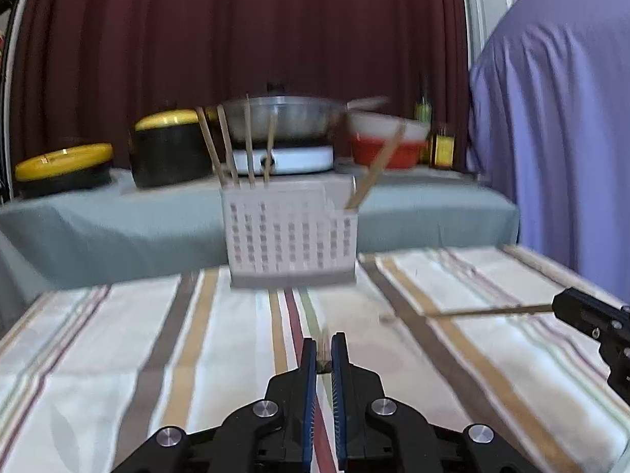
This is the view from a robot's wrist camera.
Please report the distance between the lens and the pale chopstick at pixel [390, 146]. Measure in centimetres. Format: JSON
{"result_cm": 34.7}
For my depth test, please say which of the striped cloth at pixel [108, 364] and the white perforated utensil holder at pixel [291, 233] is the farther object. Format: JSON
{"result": "white perforated utensil holder"}
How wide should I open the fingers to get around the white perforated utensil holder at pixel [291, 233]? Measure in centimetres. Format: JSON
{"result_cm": 18.0}
